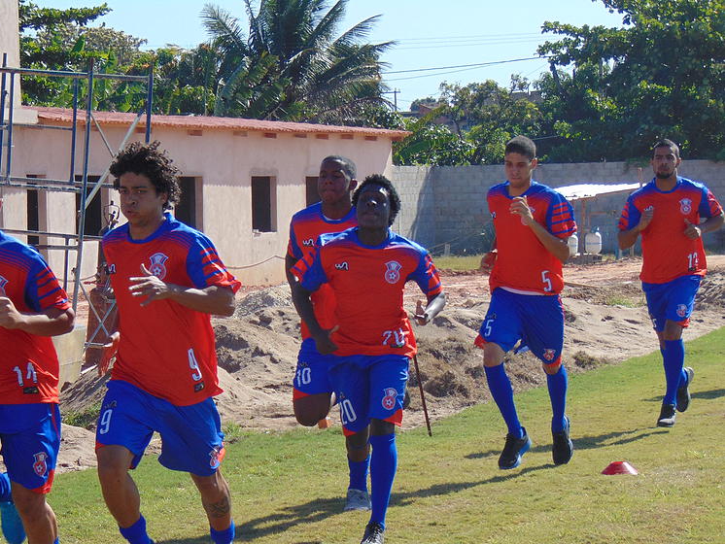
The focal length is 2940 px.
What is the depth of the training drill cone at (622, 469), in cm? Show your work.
Edges: (601, 472), (637, 471)
True size ≈ 19.4 cm
Size in pixels = √((637 - 601)² + (472 - 471)²) = 36 px
Distance = focal length × true size / size in pixels = 2940 × 19.4 / 36 = 1584.3 cm
